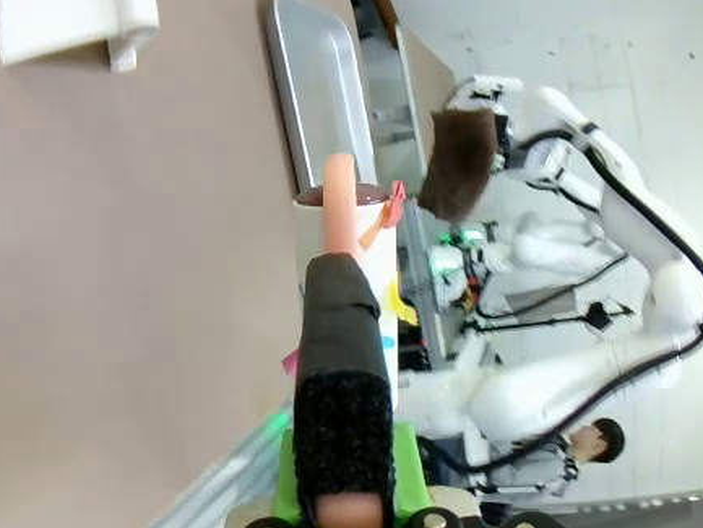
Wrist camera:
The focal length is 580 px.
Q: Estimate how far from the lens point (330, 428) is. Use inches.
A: 4.3 inches from the camera.
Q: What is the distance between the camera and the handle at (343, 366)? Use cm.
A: The depth is 11.2 centimetres.
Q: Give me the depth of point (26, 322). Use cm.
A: The camera is 33.8 centimetres from point (26, 322).
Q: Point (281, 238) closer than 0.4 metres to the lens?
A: No
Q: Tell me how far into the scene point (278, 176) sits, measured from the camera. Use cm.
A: Around 71.6 centimetres.
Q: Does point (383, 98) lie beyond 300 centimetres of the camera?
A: Yes
